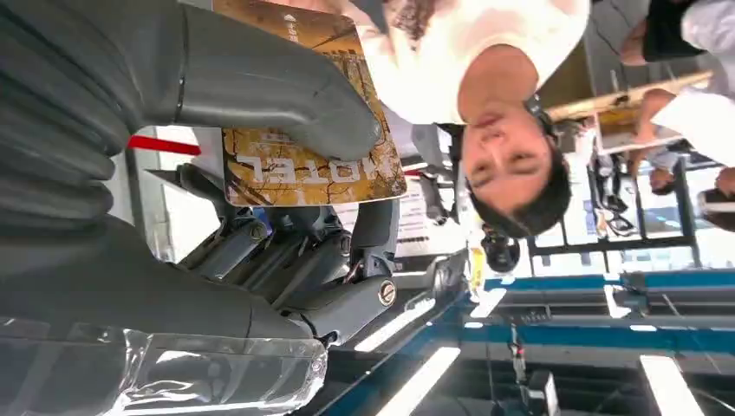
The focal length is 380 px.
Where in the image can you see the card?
[286,166]

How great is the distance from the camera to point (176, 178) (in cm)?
125.1
